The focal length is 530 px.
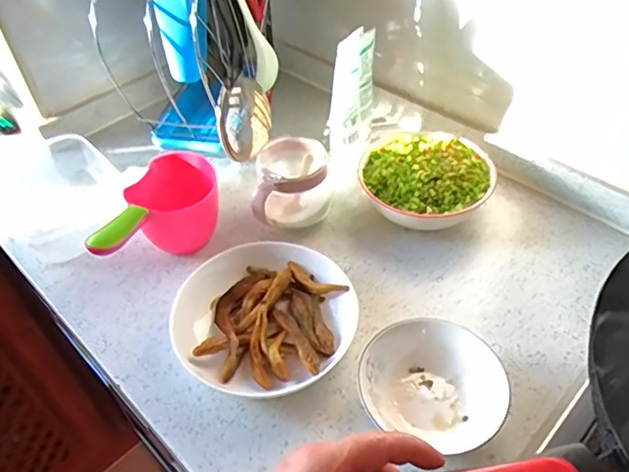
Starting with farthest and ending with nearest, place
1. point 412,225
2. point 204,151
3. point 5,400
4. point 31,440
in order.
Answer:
point 31,440 > point 5,400 > point 204,151 > point 412,225

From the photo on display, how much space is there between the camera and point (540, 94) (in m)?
0.675

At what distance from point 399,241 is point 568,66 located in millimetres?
288

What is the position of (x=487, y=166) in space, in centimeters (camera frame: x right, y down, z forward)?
(22.3, -9.0, 68.8)

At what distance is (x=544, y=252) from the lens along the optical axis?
2.185ft

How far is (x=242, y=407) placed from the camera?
21.29 inches

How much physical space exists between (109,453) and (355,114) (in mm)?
948

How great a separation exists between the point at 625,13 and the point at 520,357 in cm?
38.3

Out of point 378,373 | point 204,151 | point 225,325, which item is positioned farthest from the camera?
point 204,151

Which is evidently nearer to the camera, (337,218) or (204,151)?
(337,218)

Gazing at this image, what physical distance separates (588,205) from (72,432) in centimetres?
103.7

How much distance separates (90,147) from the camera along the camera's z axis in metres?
0.828

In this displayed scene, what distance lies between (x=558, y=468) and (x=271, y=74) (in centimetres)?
65.3

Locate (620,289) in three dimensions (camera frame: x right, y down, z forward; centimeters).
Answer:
(23.0, 4.0, 40.2)

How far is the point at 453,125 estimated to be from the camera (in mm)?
804

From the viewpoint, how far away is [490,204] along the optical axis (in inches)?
28.53

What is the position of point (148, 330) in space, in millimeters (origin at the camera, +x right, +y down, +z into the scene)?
(-192, 109, 618)

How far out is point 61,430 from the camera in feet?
3.508

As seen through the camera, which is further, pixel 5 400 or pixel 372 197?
pixel 5 400

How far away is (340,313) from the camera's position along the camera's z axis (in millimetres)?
588

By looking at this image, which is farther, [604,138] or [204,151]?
[204,151]

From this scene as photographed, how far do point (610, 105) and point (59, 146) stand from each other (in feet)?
2.534

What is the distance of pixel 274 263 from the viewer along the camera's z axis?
645mm
